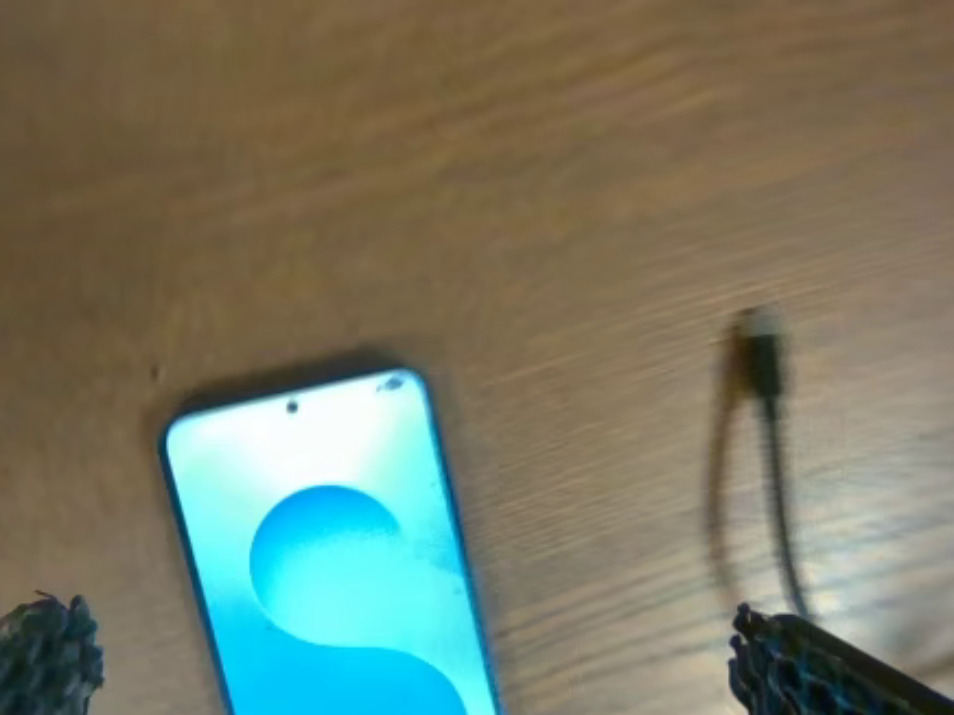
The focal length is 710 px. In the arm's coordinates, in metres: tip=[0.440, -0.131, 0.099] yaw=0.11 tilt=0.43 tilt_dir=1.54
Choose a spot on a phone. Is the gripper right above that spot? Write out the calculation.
Phone: at (305, 469)
Going straight down, the gripper lands at: (402, 503)
Error right in the picture ≈ -0.026 m
Error up in the picture ≈ 0.010 m
Picture right, in the arm's axes = (cos(yaw), sin(yaw)) = (cos(0.11), sin(0.11)) = (0.994, 0.110)
Picture up, in the arm's axes = (-sin(yaw), cos(yaw)) = (-0.110, 0.994)
Move = error right × picture right + error up × picture up = -0.026 × (0.994, 0.110) + 0.010 × (-0.110, 0.994) = (-0.027, 0.007) m
Goal = tip + move = (0.440, -0.131) + (-0.027, 0.007) = (0.413, -0.124) m
Length of the move = √((-0.027)² + 0.007²) = 0.028 m
Lined up (within 0.02 m)? 0.028 ≥ 0.02, so no
